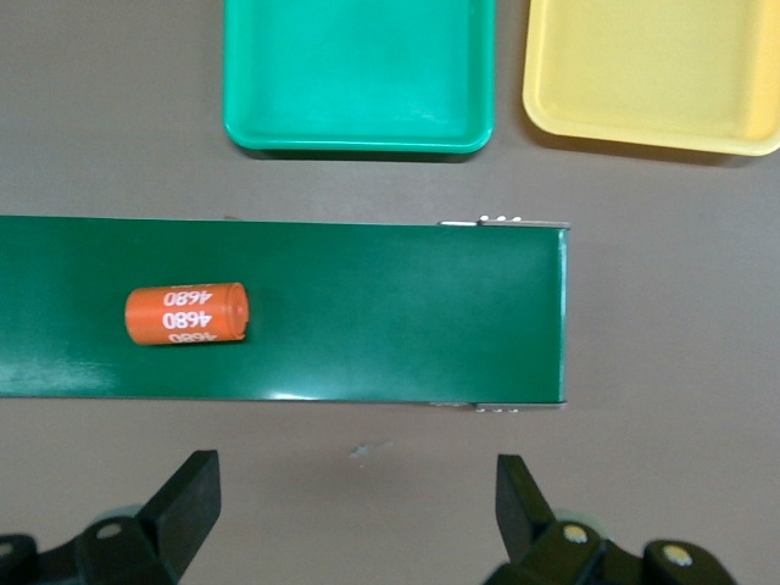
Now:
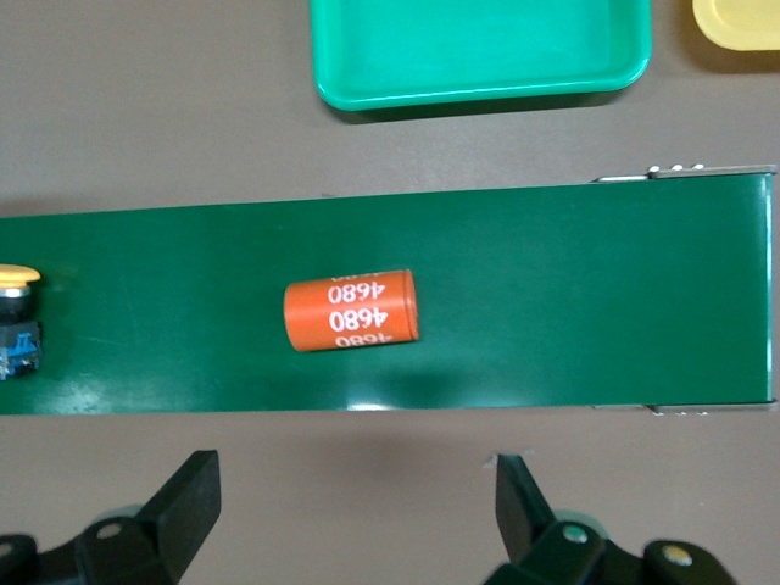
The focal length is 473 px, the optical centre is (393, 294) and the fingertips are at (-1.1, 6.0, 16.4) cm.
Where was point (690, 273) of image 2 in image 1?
[504, 301]
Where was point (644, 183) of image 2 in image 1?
[473, 228]
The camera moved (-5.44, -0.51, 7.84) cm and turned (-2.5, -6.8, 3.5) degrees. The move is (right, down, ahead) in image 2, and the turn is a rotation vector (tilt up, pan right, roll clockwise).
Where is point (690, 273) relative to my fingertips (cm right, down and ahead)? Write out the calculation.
Match in image 1: (504, 301)
Lens distortion: small
With the camera's turn undone = (504, 301) rotated by (2.5, 6.8, -3.5) degrees = (565, 271)
Parallax in x = 565 - 690 = -125 px
Pixels from centre = 565 - 393 = 172 px
Depth = (focal length * move right - pixels from centre * move ahead) / parallax = (473 * (-5.44) - 172 * 7.84) / (-125) = (-2573.12 - 1348.48) / (-125) = -3921.6 / (-125) = 31.4 cm
Right of the camera ~ 20.0 cm
Down from the camera ~ -1.4 cm
Offset = (right, down, depth) - fingertips = (20.0, -1.4, 31.4) - (-1.1, 6.0, 16.4) = (21.1, -7.4, 15.0) cm
Between the fingers? no
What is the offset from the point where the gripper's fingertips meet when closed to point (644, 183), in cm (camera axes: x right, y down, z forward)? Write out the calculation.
Match in image 1: (473, 228)
Lens distortion: small
With the camera's turn undone = (473, 228) rotated by (2.5, 6.8, -3.5) degrees = (528, 198)
Parallax in x = 528 - 644 = -116 px
Pixels from centre = 528 - 393 = 135 px
Depth = (focal length * move right - pixels from centre * move ahead) / parallax = (473 * (-5.44) - 135 * 7.84) / (-116) = (-2573.12 - 1058.4) / (-116) = -3631.52 / (-116) = 31.3 cm
Right of the camera ~ 16.8 cm
Down from the camera ~ -7.4 cm
Offset = (right, down, depth) - fingertips = (16.8, -7.4, 31.3) - (-1.1, 6.0, 16.4) = (17.9, -13.4, 14.9) cm
Between the fingers? no
